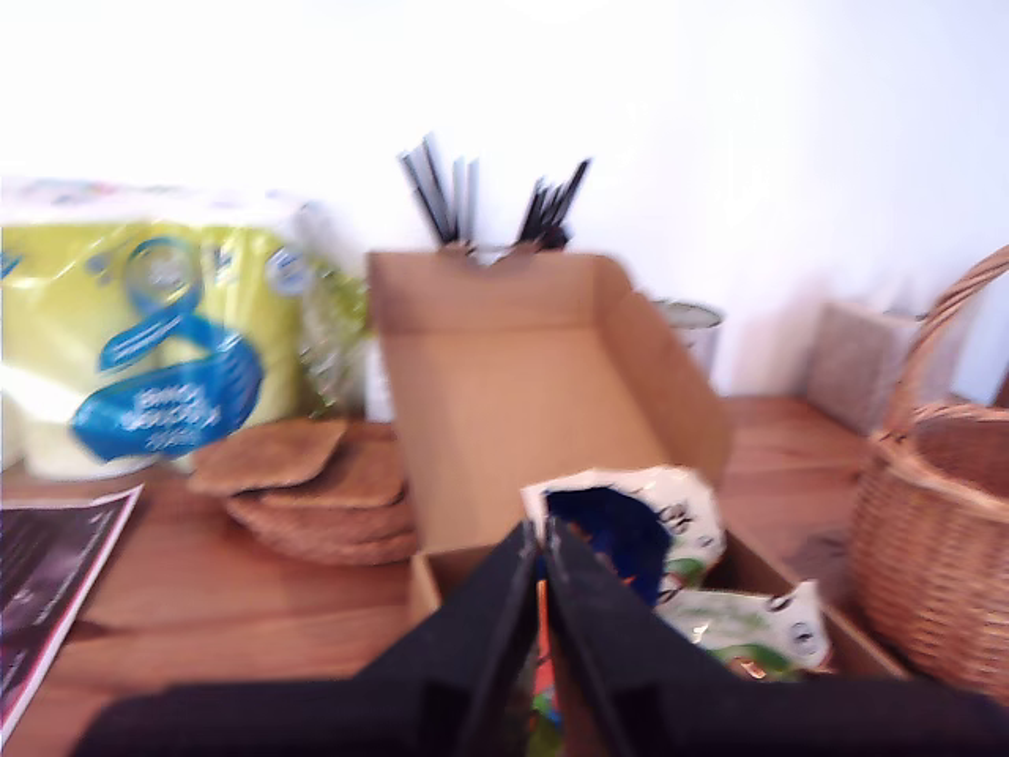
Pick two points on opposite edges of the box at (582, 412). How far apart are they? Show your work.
Real span ≈ 20.7 cm
Edges: (399, 436), (715, 395)
Apparent span = √((715 - 399)² + (436 - 395)²) = 319 px
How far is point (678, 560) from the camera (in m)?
0.411
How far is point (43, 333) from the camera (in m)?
0.556
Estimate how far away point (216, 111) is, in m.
0.625
